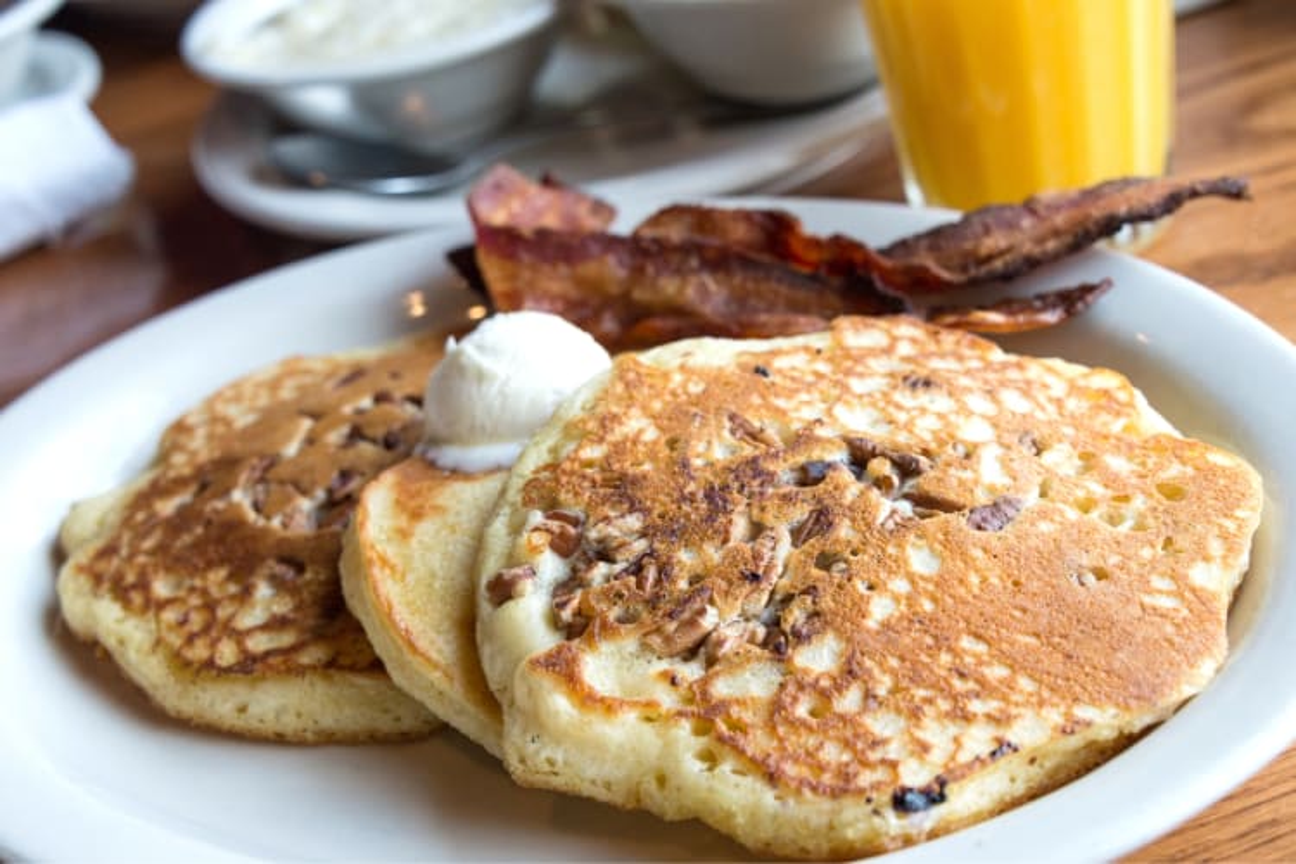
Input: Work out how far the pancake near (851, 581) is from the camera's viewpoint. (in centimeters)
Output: I'd estimate 37.6 cm.
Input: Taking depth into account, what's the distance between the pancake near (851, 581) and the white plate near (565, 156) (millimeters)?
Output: The distance is about 275 mm.
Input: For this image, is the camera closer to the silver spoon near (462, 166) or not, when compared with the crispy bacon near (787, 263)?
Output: No
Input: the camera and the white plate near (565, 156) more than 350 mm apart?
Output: Yes
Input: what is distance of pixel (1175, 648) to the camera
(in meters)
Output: It's about 0.363 m away.
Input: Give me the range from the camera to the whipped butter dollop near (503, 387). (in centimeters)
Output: The whipped butter dollop near (503, 387) sits about 43.3 cm away.
